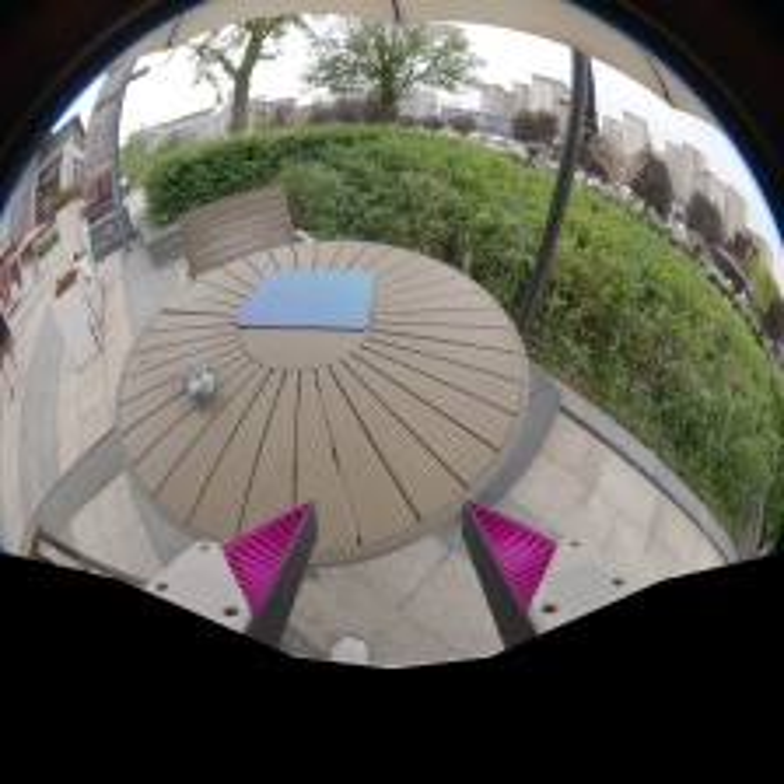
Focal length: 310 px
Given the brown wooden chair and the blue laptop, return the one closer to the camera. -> the blue laptop
